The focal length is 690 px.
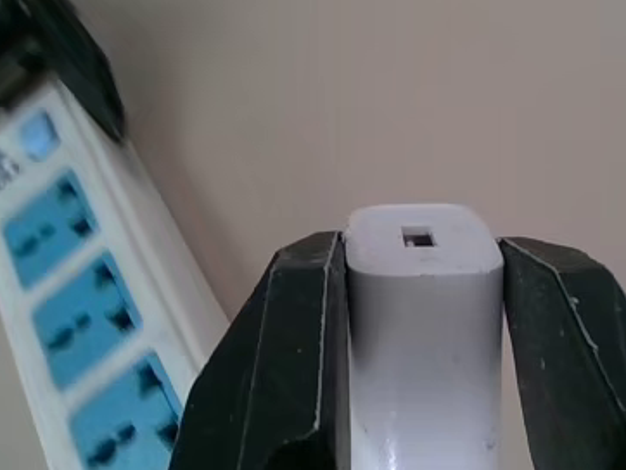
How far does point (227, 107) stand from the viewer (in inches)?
10.80

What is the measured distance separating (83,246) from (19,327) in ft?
0.111

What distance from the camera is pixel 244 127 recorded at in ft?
0.879

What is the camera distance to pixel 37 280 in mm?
243

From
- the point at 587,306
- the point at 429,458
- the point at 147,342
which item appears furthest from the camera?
the point at 147,342

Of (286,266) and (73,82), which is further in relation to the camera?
(73,82)

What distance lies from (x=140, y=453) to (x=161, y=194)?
10.5cm

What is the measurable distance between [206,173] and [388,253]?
17.7 centimetres

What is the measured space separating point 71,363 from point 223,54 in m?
0.135

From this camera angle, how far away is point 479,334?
97 mm

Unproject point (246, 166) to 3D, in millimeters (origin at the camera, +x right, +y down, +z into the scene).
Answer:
(-25, -26, 262)

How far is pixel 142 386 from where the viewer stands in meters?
0.210

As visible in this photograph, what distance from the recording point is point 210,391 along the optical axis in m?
0.067

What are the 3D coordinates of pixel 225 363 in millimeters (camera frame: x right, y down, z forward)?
(-9, 13, 70)

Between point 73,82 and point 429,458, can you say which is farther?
point 73,82

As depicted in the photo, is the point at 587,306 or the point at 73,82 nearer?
the point at 587,306

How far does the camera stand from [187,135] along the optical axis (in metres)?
0.277

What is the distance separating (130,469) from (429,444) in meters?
0.126

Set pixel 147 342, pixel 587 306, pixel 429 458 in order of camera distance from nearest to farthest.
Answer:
pixel 587 306
pixel 429 458
pixel 147 342

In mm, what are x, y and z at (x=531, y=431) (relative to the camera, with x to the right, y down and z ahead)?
(27, 25, 85)

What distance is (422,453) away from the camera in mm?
104

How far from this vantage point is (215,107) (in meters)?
0.277

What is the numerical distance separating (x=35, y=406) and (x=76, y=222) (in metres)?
0.063
